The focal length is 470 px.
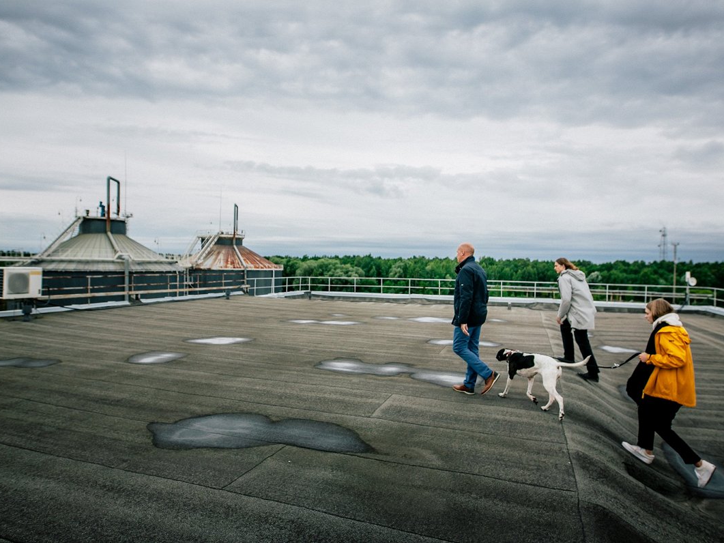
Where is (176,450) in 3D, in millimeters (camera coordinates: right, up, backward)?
(-1598, -1545, -4052)

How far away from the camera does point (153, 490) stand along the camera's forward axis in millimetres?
3340

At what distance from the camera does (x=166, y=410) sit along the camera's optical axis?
513cm

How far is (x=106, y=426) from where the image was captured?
4596 millimetres

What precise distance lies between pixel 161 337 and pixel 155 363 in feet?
9.26

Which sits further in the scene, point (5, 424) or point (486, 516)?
point (5, 424)

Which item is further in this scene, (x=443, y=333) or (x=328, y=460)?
(x=443, y=333)

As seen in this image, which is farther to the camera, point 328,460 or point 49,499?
point 328,460

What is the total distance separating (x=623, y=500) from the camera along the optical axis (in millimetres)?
3526

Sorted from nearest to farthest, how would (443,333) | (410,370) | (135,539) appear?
(135,539), (410,370), (443,333)

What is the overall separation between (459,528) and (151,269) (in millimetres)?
50166

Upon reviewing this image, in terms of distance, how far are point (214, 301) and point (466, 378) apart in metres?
15.3

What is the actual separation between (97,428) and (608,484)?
179 inches

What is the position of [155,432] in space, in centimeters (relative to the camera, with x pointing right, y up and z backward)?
(-196, -153, -446)

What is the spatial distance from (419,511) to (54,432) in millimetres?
3492

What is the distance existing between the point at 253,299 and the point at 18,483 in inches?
683

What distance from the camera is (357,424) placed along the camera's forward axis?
189 inches

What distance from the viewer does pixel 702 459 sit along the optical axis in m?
4.79

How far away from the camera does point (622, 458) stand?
181 inches

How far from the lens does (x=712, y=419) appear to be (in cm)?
634

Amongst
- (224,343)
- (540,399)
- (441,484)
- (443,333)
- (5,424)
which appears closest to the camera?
(441,484)

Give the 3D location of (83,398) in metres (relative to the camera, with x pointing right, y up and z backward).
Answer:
(-3.23, -1.48, -5.45)

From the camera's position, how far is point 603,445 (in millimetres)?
4666
